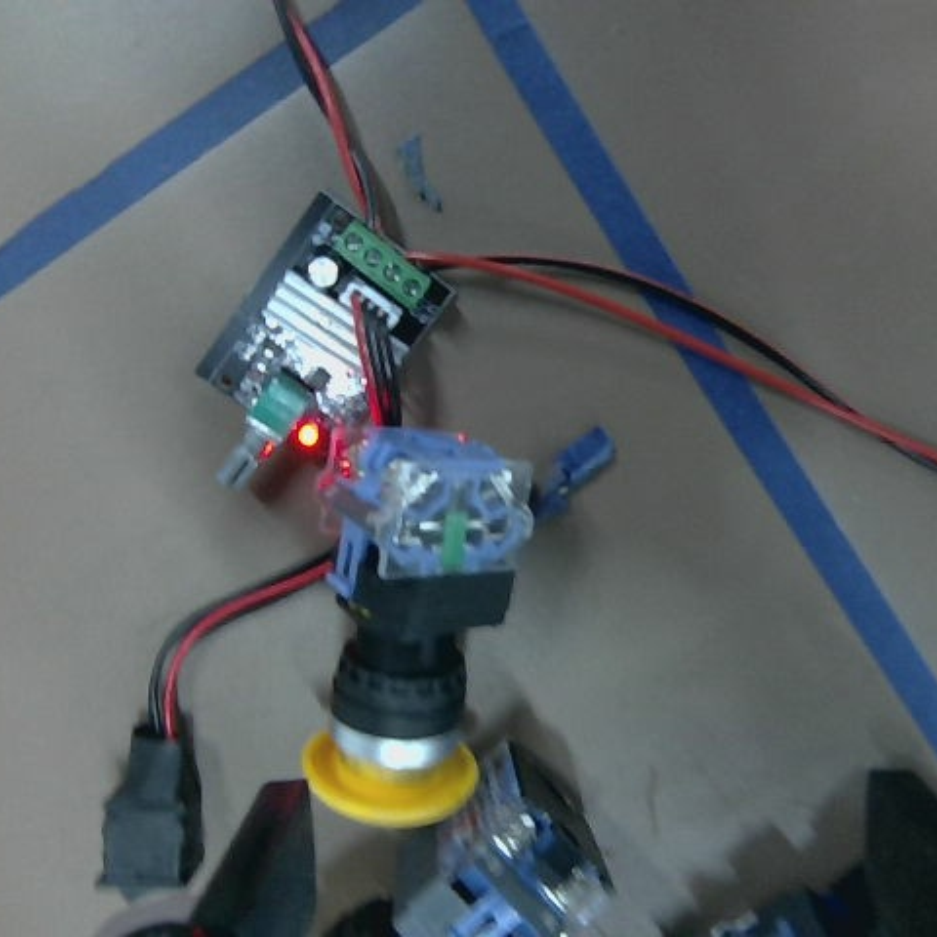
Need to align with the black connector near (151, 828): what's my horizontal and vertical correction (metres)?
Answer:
left 0.097, then down 0.031
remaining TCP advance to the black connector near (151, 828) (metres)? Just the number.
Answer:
0.047
